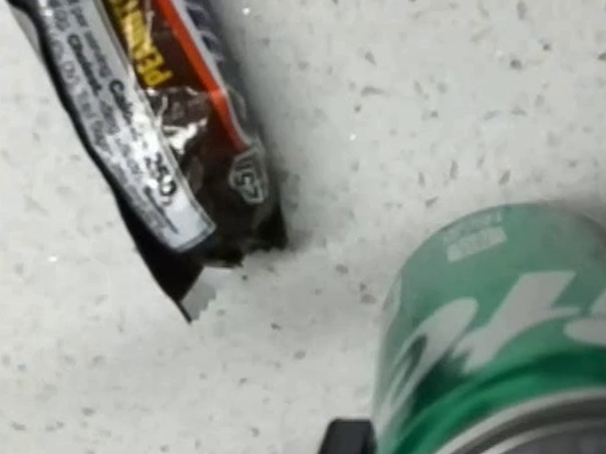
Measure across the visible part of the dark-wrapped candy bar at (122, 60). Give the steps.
Actual span ≈ 3.2 cm
Edge pixels: (62, 95), (212, 10)
Apparent span = √((212 − 62)² + (95 − 10)²) = 172 px
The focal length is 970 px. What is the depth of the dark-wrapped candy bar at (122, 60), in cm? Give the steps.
Distance = focal length × actual span ÷ apparent span = 970 × 3.2 ÷ 172 = 18.0 cm
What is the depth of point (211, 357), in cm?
22.8
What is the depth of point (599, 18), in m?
0.189
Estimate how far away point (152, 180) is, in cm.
18.1
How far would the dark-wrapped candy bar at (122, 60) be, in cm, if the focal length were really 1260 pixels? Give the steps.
Distance = focal length × actual span ÷ apparent span = 1260 × 3.2 ÷ 172 = 23.4 cm
